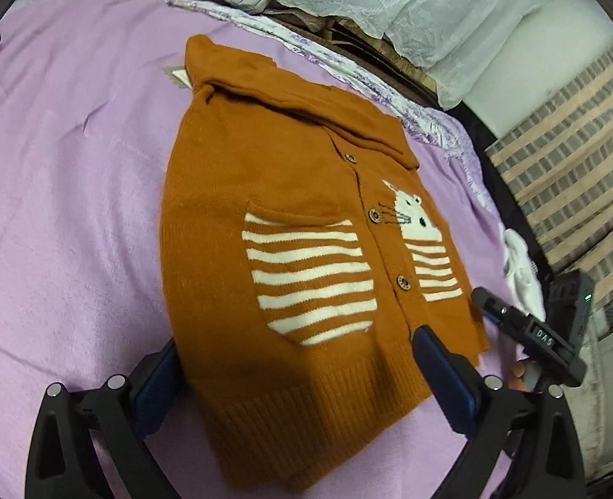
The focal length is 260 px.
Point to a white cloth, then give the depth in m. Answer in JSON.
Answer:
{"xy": [520, 270], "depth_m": 0.351}

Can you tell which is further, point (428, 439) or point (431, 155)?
point (431, 155)

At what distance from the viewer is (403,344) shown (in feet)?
0.493

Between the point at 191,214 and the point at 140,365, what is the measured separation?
73mm

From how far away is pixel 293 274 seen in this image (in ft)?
0.440

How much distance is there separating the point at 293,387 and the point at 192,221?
8.8cm

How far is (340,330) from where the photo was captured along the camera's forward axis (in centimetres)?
13.1

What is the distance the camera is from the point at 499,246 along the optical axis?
387 mm

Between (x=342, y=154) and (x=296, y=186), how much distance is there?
0.086m

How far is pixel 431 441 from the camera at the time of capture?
12.9 cm

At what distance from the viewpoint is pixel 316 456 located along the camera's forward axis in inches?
3.43

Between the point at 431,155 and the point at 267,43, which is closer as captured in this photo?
the point at 267,43

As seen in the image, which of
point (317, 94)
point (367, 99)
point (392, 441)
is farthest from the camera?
point (367, 99)

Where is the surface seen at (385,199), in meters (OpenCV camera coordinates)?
(0.073, -0.046, 0.229)

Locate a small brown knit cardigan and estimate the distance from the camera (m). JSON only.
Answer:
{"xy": [293, 216], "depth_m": 0.154}

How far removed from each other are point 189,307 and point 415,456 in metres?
0.165

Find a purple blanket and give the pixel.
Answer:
(66,216)

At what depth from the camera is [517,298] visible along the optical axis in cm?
33.6

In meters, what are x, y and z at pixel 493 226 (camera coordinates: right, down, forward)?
(0.374, -0.049, 0.419)

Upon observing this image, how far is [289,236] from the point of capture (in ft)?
0.477
